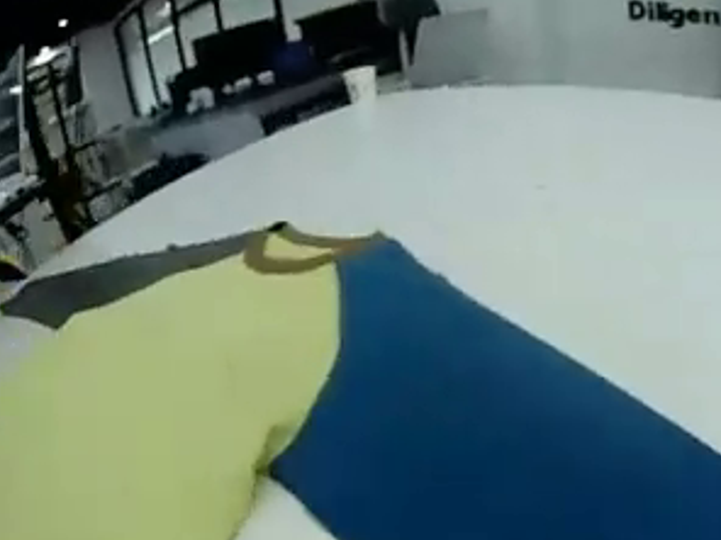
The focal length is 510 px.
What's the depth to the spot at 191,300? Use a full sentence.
Measured from the camera, the spot at 191,300 is 40.2 centimetres away.
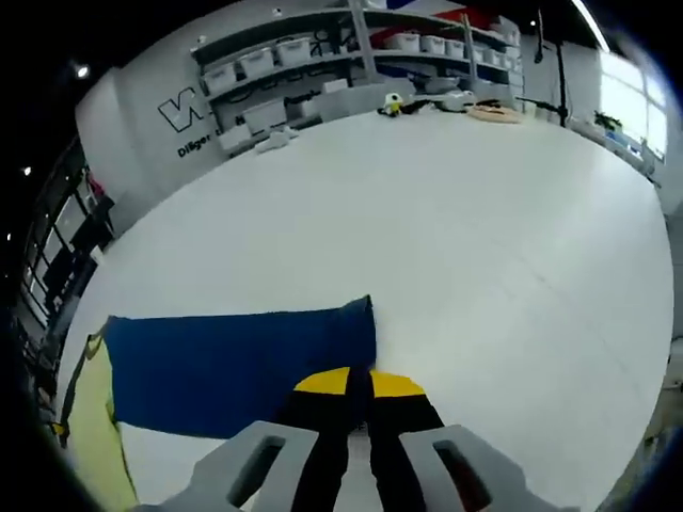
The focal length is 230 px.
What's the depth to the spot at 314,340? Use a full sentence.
Measured from the camera, the spot at 314,340 is 13.7 centimetres away.
